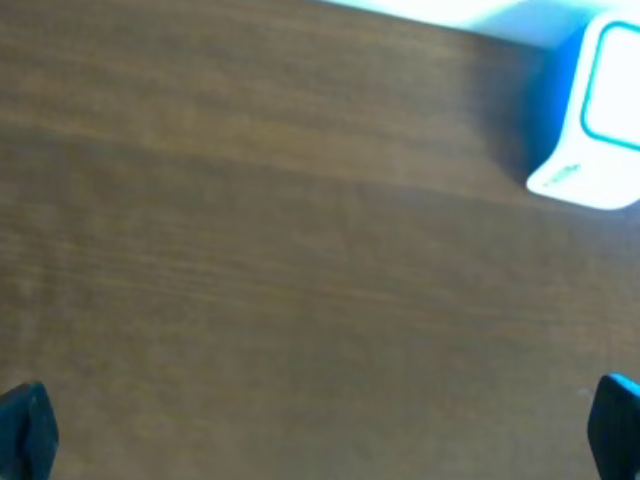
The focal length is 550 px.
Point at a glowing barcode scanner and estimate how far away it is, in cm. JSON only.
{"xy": [622, 69], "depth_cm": 38.4}
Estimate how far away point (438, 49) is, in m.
0.455
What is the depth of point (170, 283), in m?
0.366
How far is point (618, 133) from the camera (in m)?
0.384
